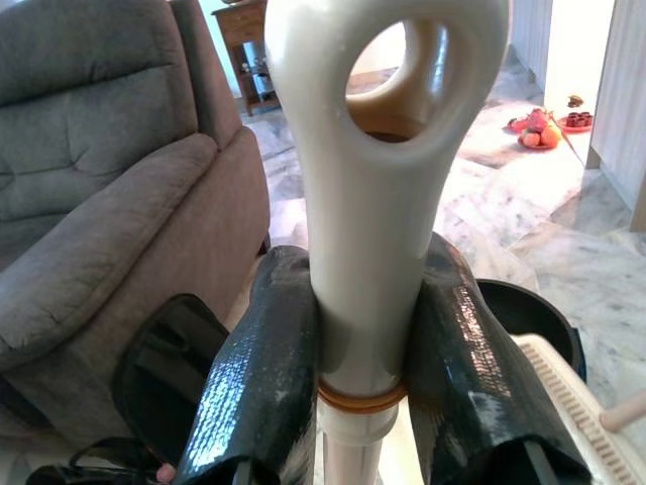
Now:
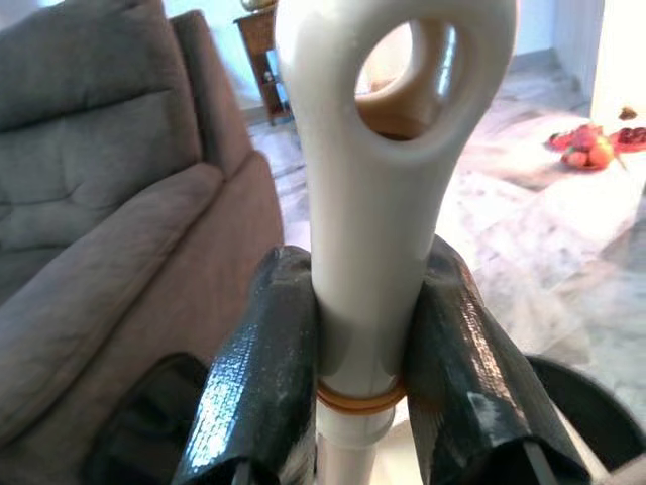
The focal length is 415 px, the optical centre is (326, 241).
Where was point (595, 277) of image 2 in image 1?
[544, 236]
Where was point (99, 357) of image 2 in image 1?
[121, 288]
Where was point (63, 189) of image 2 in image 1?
[67, 157]
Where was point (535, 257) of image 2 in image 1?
[495, 222]
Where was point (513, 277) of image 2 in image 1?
[475, 239]
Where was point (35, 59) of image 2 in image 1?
[44, 34]
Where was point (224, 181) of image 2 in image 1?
[218, 151]
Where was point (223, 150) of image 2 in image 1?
[217, 122]
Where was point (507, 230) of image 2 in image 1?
[471, 201]
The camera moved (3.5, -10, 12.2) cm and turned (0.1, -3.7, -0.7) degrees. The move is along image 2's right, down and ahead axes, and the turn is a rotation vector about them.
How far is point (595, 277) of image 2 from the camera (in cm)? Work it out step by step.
Same point in image 1: (544, 236)
Lens distortion: small
Corrected for the turn = (544, 236) rotated by (-0.1, 3.7, 0.7) degrees = (579, 239)
Disparity in y = 239 - 277 = -38 px
Pixels from centre = 239 - 241 = -2 px
Depth = (focal length * move down - pixels from centre * move ahead) / disparity = (415 * (-10) - (-2) * 12.2) / (-38) = (-4150 - (-24.4)) / (-38) = -4125.6 / (-38) = 108.6 cm
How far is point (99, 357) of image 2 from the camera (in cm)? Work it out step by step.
Same point in image 1: (121, 288)
Lens distortion: small
Corrected for the turn = (121, 288) rotated by (-0.1, 3.7, 0.7) degrees = (153, 285)
Disparity in y = 285 - 357 = -72 px
Pixels from centre = 285 - 241 = 44 px
Depth = (focal length * move down - pixels from centre * move ahead) / disparity = (415 * (-10) - 44 * 12.2) / (-72) = (-4150 - 536.8) / (-72) = -4686.8 / (-72) = 65.1 cm
